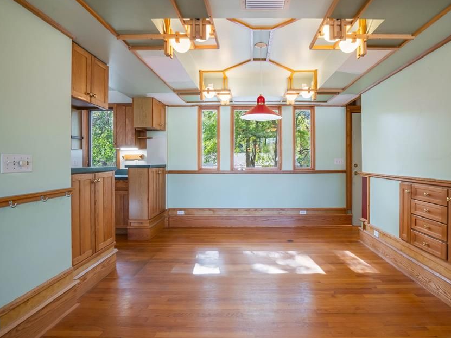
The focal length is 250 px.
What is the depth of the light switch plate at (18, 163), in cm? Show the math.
Edges: (0, 163), (32, 163)
Real size ~ 21.5 cm
Size in pixels = 32 - 0 = 32 px
Depth = focal length * real size / size in pixels = 250 * 21.5 / 32 = 168.0 cm
